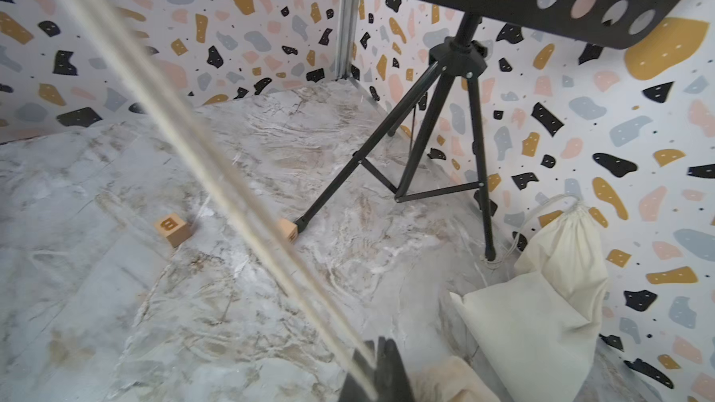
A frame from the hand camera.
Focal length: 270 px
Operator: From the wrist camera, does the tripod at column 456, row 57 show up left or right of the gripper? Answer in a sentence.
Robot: The lateral correction needed for the tripod at column 456, row 57 is to the right.
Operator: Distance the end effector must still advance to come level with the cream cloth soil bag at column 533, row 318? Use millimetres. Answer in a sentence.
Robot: Projected onto the approach axis, the distance from the fingertips to the cream cloth soil bag at column 533, row 318 comes to 175 millimetres.
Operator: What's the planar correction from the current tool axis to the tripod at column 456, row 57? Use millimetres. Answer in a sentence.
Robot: To center the tripod at column 456, row 57 on the tool axis, the gripper moves 84 millimetres right and 88 millimetres up.
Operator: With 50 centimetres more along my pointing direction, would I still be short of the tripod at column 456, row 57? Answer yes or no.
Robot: no
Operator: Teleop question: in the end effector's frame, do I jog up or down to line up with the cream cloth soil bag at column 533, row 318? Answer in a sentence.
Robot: For pointing at the cream cloth soil bag at column 533, row 318, the required vertical shift in the gripper's frame is down.
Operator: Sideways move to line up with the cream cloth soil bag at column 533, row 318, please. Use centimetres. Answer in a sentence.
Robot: In the left-right direction, the cream cloth soil bag at column 533, row 318 is displaced from the claw by 19.1 centimetres right.
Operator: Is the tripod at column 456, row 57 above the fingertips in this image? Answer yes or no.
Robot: Yes.
